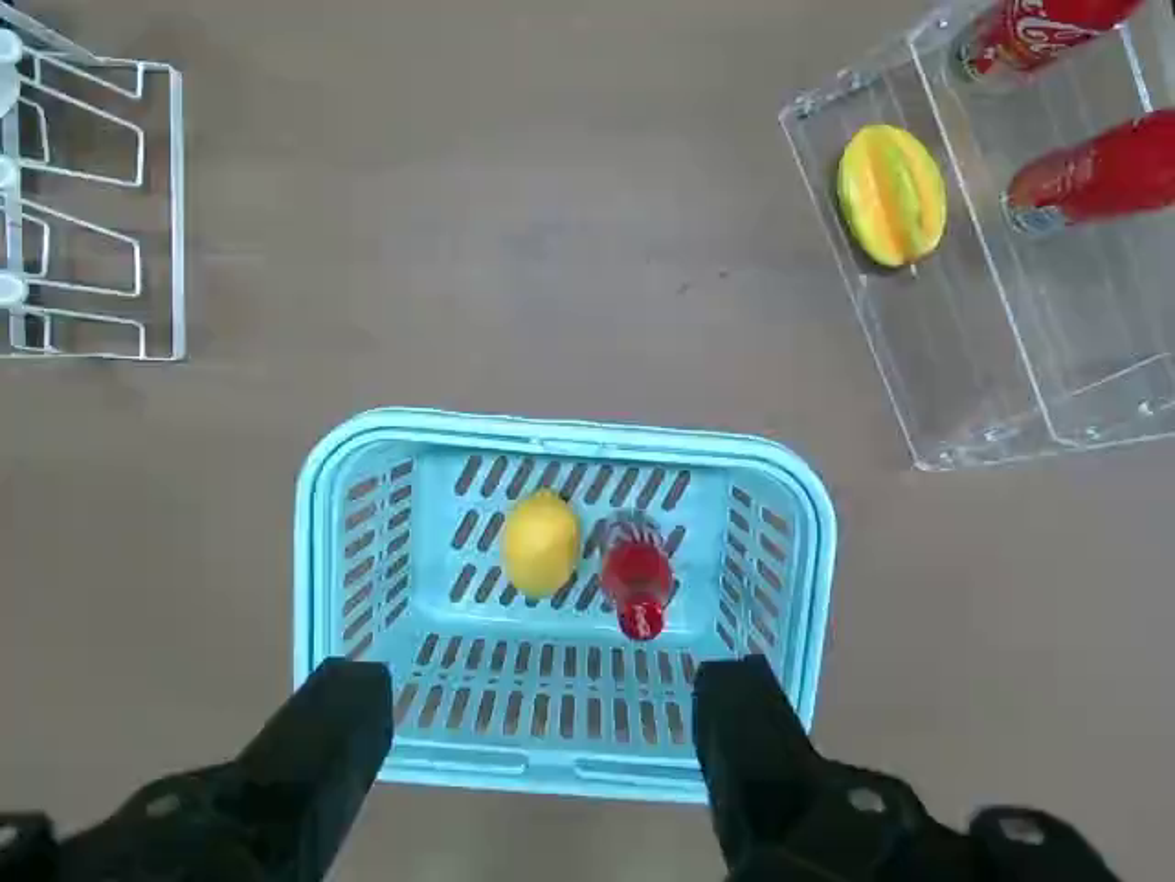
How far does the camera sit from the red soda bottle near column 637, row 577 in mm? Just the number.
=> 453
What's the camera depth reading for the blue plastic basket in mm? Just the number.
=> 552
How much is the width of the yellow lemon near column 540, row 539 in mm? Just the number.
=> 60
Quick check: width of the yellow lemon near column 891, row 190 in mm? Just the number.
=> 76
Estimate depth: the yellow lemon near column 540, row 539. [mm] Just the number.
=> 545
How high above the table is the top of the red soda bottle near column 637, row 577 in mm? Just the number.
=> 188
